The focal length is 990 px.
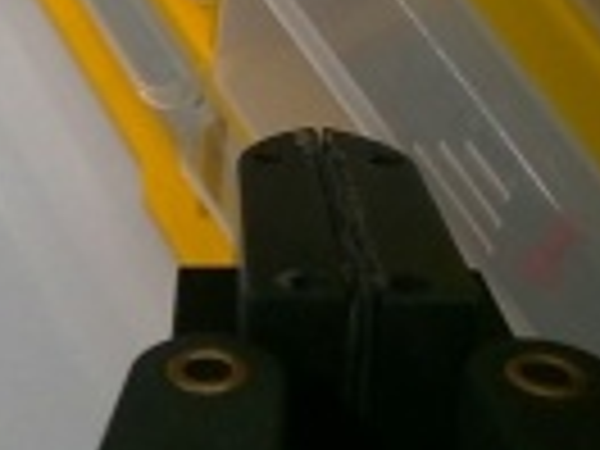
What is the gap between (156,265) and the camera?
29.5cm

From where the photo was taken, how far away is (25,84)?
31.0 cm

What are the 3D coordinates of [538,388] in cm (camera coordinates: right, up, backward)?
(1.7, -1.1, -7.3)

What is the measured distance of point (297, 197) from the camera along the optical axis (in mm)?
97

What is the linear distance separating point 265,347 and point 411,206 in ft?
0.075

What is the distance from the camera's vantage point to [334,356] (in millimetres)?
81

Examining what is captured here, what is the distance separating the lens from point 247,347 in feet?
0.250

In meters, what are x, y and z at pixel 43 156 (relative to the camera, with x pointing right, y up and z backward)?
(-0.080, 0.021, -0.302)

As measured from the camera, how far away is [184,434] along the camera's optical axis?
0.067 meters

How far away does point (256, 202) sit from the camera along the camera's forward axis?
95 mm

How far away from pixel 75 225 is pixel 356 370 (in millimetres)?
228

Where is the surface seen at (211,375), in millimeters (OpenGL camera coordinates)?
(-7, -11, -76)

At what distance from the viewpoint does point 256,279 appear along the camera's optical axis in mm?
82

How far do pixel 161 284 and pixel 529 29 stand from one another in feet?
0.700

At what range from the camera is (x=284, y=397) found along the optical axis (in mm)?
72
